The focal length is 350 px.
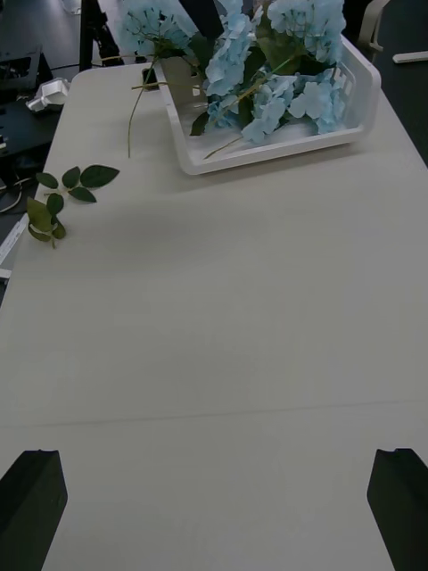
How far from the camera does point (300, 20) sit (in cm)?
61.2

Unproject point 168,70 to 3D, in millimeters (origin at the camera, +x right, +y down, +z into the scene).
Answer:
(-89, -463, 745)

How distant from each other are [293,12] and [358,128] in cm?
23.1

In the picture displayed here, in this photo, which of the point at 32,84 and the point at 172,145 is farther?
the point at 32,84

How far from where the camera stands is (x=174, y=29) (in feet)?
2.143

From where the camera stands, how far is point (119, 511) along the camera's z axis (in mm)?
378

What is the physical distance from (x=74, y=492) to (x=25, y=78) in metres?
2.439

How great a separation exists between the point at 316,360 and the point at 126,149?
0.557m

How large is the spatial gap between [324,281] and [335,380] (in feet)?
0.486

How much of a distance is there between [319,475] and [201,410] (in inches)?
5.91

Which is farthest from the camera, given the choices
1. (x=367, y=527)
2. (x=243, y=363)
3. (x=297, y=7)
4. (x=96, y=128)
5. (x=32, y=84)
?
(x=32, y=84)

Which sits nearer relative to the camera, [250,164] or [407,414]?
[407,414]

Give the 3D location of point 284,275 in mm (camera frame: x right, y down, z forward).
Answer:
(113, -17, 526)

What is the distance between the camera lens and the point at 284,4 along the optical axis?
0.597 meters

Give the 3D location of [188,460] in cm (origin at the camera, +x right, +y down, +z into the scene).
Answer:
(-2.4, 20.0, 40.0)

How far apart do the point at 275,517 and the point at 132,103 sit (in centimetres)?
84.4

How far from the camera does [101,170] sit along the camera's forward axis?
26.41 inches

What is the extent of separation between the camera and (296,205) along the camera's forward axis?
600 millimetres

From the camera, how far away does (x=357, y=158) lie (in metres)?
0.653

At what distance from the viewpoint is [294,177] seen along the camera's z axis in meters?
0.639

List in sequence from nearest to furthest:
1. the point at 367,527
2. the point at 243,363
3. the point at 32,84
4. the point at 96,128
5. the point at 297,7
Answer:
1. the point at 367,527
2. the point at 243,363
3. the point at 297,7
4. the point at 96,128
5. the point at 32,84

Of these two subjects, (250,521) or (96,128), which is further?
(96,128)

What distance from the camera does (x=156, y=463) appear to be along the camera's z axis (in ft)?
1.315
